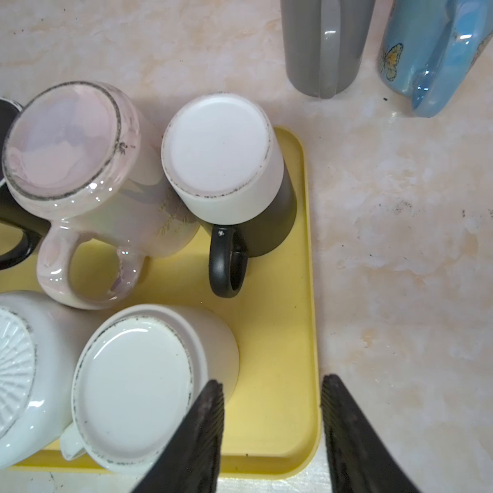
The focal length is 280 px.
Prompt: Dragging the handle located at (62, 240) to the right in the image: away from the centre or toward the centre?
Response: toward the centre

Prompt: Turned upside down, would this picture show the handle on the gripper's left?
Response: no

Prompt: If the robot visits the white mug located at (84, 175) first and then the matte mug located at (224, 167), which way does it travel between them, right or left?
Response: right

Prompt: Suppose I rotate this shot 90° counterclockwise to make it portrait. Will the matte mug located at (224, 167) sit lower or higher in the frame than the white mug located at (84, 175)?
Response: higher

